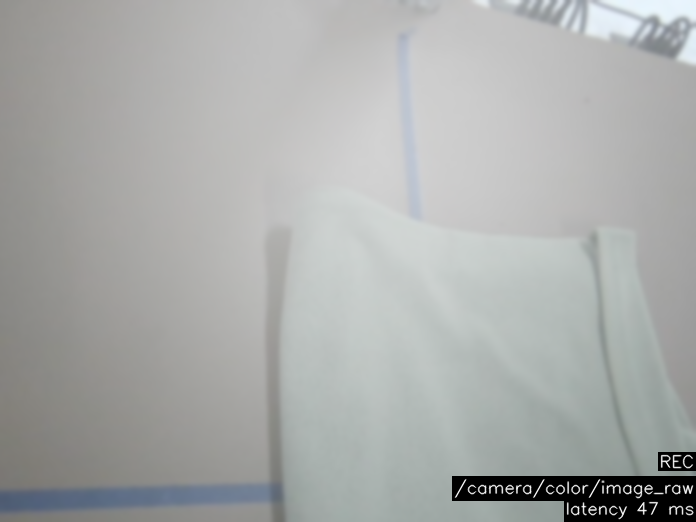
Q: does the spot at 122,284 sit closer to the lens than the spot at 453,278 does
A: yes
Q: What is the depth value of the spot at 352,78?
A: 18.9 in
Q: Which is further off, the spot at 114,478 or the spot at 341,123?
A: the spot at 341,123
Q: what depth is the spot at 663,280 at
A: 20.9 in
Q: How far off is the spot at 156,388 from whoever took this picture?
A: 13.8 in
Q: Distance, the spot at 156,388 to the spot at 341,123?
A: 9.0 in
